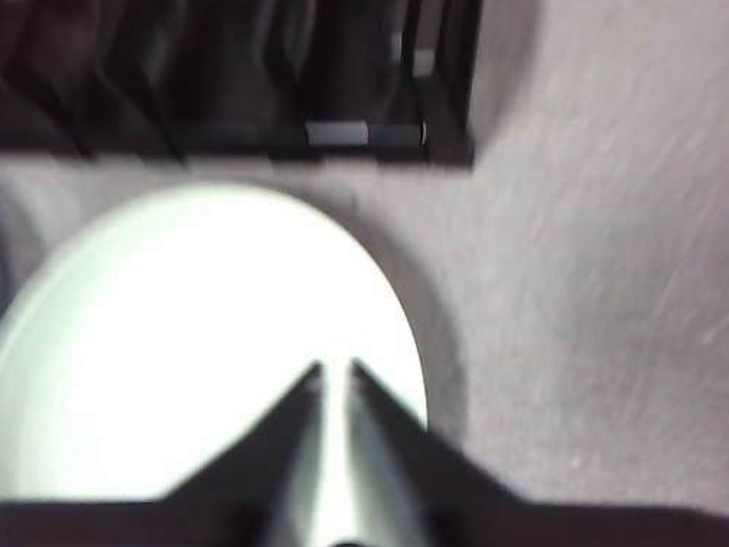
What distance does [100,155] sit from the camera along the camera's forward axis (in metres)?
0.338

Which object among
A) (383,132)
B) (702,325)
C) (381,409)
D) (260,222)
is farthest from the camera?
(260,222)

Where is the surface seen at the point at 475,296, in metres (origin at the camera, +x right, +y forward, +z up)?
(0.044, 0.261, -0.009)

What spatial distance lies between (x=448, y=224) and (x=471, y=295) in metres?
0.033

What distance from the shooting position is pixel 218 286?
29.7cm

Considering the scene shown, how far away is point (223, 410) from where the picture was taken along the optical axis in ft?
0.908

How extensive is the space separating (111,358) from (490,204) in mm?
186

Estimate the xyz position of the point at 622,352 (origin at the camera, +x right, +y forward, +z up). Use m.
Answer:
(0.092, 0.239, -0.028)

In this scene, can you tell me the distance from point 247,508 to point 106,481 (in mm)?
249

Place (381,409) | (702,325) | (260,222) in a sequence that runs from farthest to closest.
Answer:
(260,222), (702,325), (381,409)

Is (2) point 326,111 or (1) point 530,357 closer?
(1) point 530,357

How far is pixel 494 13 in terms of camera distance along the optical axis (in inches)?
11.74

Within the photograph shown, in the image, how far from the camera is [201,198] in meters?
0.287

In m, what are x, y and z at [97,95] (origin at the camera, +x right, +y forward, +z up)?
(-0.139, 0.332, 0.093)

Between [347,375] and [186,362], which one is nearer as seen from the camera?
[347,375]

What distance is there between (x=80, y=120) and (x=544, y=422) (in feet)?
0.858

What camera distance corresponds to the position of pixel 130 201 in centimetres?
32.8

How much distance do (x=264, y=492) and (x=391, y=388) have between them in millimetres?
173

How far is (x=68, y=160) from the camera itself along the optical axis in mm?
346

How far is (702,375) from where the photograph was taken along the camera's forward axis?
0.229 metres

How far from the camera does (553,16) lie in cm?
28.8

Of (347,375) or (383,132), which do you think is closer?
(347,375)

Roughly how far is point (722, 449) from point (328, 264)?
6.25 inches
